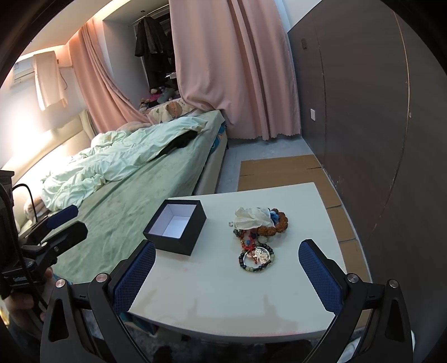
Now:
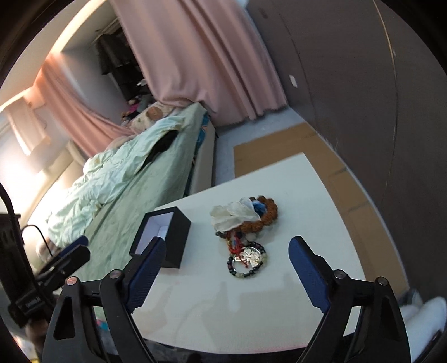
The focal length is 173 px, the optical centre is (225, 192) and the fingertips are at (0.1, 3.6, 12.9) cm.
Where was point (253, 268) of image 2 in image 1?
[262, 265]
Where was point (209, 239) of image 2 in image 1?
[222, 236]
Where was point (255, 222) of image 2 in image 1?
[271, 227]
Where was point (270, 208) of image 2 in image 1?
[283, 220]
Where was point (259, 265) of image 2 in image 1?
[267, 263]
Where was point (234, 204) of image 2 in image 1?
[253, 209]
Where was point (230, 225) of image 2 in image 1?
[249, 226]
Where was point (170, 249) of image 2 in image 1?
[187, 236]
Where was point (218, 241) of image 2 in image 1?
[232, 238]
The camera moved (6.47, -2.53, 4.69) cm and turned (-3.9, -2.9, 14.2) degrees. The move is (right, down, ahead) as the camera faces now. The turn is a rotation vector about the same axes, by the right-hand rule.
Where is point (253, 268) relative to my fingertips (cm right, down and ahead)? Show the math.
Match in image 1: (262, 265)
Lens distortion: too large to triangulate
Estimated depth ≈ 23.5 cm
Right of the camera ≈ 4.2 cm
Down from the camera ≈ 11.3 cm
From the fingertips = (right, down, depth) - fingertips = (4.2, 11.3, 23.5) - (0.1, 3.6, 12.9) = (4.1, 7.7, 10.6) cm
Between the fingers? no
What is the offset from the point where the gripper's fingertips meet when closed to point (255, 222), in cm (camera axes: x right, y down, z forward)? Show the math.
Match in image 1: (271, 227)
Lens distortion: small
Without the rotation = (271, 227) rotated by (3.9, 2.9, -14.2) degrees = (286, 202)
Disparity in x = 286 - 255 = 31 px
Pixels from centre = 286 - 225 = 61 px
Depth = (focal length × move right - pixels from centre × move ahead) / disparity = (173 × 6.47 - 61 × 4.69) / 31 = (1119.31 - 286.09) / 31 = 833.22 / 31 = 26.9 cm
Right of the camera ≈ 4.8 cm
Down from the camera ≈ 4.8 cm
From the fingertips = (right, down, depth) - fingertips = (4.8, 4.8, 26.9) - (0.1, 3.6, 12.9) = (4.7, 1.2, 14.0) cm
Between the fingers? no
